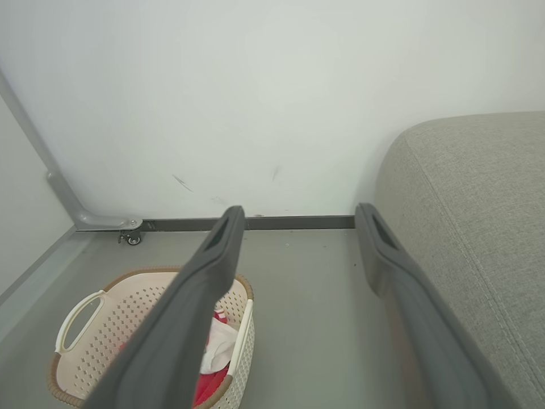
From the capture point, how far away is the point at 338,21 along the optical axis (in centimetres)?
46.7

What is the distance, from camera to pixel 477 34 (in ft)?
1.442

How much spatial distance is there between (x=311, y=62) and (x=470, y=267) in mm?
435

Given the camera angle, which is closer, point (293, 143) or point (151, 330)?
point (151, 330)

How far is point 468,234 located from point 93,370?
0.595 m

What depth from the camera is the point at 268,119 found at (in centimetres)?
60.3

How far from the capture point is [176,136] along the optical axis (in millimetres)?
664

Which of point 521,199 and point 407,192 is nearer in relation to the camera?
point 521,199

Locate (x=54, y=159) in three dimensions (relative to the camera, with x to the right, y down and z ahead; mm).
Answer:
(-583, -121, 753)

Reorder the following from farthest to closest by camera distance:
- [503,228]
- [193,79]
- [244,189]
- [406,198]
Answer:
[244,189]
[193,79]
[406,198]
[503,228]

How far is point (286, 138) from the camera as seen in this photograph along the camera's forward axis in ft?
2.050

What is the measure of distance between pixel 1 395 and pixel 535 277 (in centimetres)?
87.1

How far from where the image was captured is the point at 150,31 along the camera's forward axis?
0.526m

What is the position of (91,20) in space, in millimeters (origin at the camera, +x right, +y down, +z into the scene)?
(-348, -353, 529)

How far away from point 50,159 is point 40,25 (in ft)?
1.093

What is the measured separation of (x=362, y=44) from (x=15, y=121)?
0.799m

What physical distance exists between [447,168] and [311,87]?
1.014 ft

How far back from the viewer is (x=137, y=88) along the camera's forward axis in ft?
1.975

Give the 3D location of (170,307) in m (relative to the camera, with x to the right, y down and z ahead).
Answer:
(-0.025, 0.025, 0.069)

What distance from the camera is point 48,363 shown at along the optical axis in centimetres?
57.7

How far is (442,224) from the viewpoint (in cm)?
30.2

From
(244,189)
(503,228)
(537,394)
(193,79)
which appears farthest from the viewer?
(244,189)
